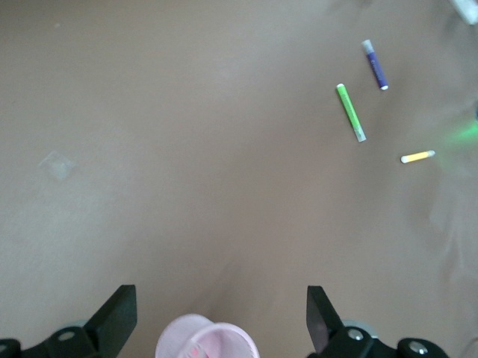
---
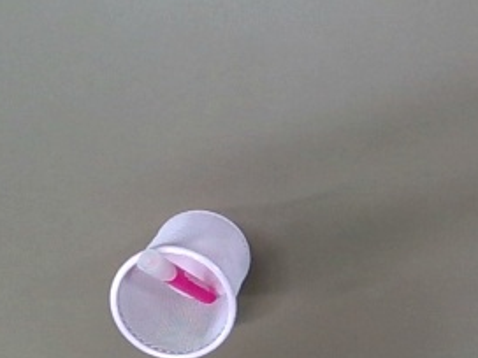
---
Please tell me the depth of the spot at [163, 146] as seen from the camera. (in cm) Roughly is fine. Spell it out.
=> fifty-eight centimetres
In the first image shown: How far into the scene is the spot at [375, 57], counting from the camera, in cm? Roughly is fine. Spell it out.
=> seventy-one centimetres
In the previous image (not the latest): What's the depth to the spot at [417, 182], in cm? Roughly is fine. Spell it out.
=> sixty-seven centimetres
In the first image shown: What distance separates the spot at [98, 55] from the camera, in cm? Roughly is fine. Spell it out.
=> forty centimetres
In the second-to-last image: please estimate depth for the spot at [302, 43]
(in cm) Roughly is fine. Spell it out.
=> sixty-one centimetres
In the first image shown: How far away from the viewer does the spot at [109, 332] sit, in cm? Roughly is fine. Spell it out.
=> twelve centimetres
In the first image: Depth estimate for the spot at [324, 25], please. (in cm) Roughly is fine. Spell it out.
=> sixty-six centimetres
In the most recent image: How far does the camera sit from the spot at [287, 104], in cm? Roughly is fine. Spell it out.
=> fifty-five centimetres
